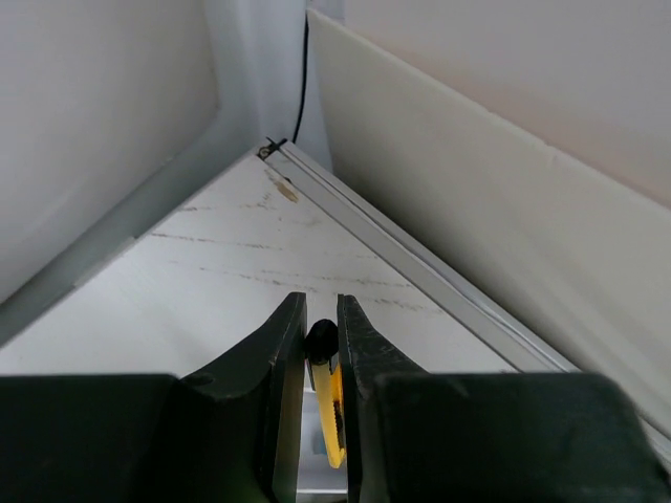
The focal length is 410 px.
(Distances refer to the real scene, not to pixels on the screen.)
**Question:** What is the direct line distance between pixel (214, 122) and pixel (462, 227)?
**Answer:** 31.9 cm

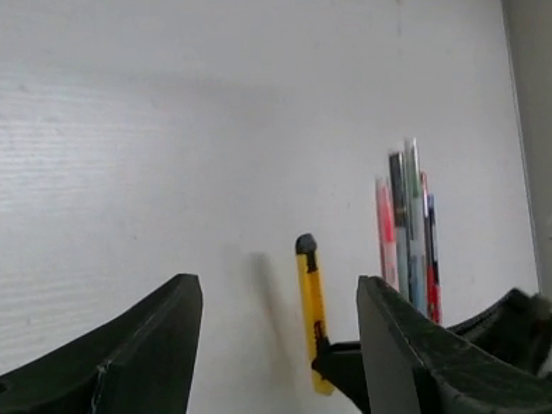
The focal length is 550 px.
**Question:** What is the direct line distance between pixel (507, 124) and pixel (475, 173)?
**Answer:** 12.5 cm

